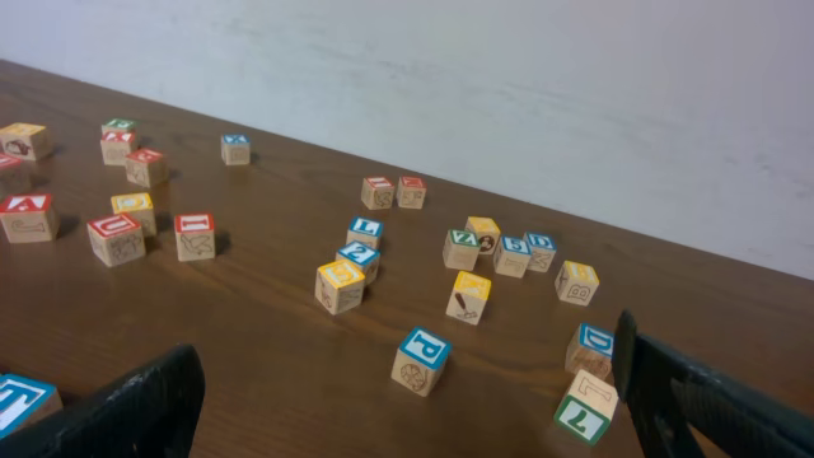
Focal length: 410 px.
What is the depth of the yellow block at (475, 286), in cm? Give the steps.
True size ≈ 2.8 cm
Endpoints: (457, 280), (488, 290)
Size in the image = √((488 - 457)² + (290 - 280)²) = 33 px
Distance from the camera = focal length · true size / size in the image = 410 · 2.8 / 33 = 34.8 cm
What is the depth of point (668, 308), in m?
0.440
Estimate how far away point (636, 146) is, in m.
0.532
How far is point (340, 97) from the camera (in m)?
0.597
